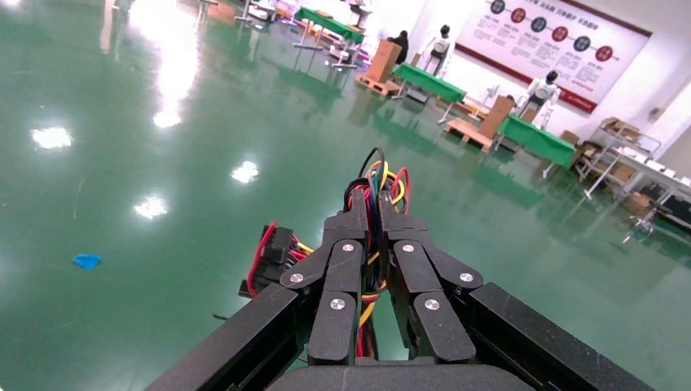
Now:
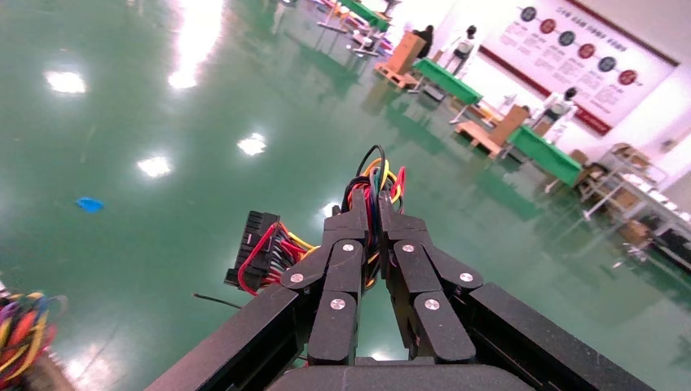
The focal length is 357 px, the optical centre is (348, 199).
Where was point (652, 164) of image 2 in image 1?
[643, 134]
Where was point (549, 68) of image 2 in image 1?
[526, 55]
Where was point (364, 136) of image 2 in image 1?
[355, 148]
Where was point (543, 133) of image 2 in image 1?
[531, 119]
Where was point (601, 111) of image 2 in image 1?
[584, 89]
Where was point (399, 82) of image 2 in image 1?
[382, 90]
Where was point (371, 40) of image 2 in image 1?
[347, 53]
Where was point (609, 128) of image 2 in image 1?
[594, 105]
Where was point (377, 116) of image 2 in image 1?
[365, 127]
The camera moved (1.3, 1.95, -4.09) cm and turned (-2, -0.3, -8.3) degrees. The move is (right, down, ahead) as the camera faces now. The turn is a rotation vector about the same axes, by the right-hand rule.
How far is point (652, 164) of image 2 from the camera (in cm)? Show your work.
In image 1: (643, 134)
Lens distortion: small
Corrected for the turn = (643, 134) rotated by (2, 0.3, 8.3) degrees = (655, 165)
Parallax in x = 655 - 652 = 3 px, too small to triangulate
Estimated depth ≈ 673.0 cm
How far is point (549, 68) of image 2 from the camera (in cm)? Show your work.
In image 1: (526, 55)
Lens distortion: small
Corrected for the turn = (526, 55) rotated by (2, 0.3, 8.3) degrees = (551, 68)
Parallax in x = 551 - 549 = 2 px, too small to triangulate
Estimated depth ≈ 720.6 cm
